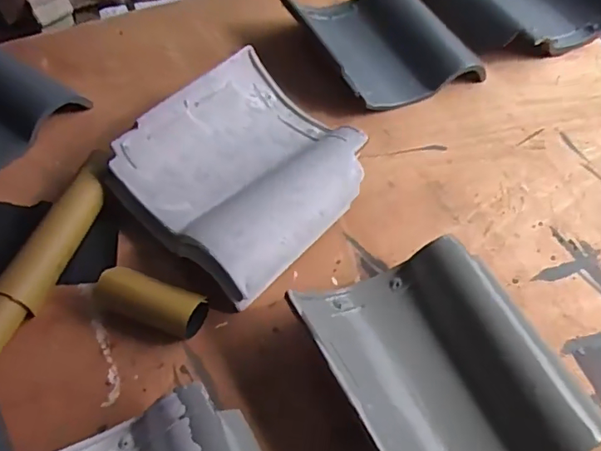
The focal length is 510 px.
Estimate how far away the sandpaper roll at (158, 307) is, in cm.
68.5
